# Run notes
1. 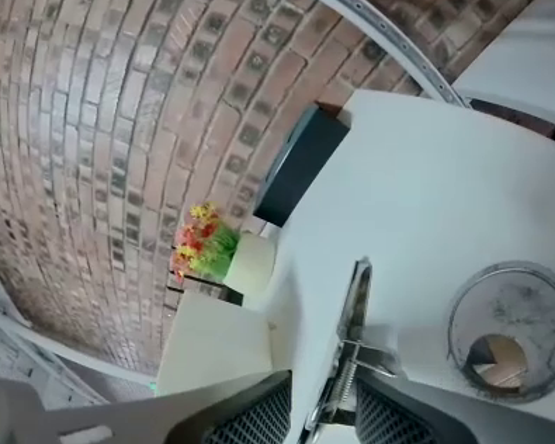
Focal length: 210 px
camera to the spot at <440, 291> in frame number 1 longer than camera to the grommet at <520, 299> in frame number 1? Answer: Yes.
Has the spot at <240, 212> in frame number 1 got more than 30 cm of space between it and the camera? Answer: Yes.
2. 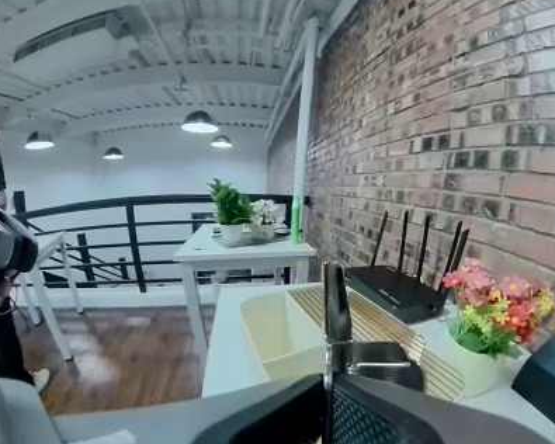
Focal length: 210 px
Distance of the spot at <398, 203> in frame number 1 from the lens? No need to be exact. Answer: About 16 cm.
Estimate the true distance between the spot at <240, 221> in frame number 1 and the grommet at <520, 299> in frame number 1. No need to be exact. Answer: About 62 cm.
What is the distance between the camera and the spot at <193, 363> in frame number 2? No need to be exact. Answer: About 118 cm.
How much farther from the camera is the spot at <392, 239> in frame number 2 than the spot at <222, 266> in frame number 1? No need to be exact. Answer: 33 cm.
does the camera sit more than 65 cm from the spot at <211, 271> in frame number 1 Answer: No.
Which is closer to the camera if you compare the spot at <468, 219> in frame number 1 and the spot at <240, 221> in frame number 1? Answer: The spot at <468, 219> in frame number 1.
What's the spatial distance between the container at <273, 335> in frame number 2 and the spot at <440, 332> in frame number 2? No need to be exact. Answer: About 35 cm.
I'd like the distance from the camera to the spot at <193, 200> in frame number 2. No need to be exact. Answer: About 172 cm.
